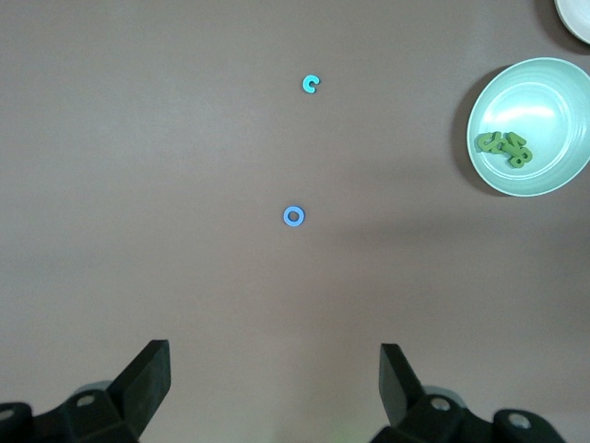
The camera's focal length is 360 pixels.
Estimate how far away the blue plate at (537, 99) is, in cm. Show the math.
True size ~ 19.6 cm
Edge pixels: (528, 60), (528, 196)
Size in pixels = 196 - 60 = 136 px
Distance from the camera = focal length * true size / size in pixels = 360 * 19.6 / 136 = 51.9 cm
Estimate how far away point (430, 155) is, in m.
0.556
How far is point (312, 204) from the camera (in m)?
0.575
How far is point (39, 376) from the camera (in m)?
0.649
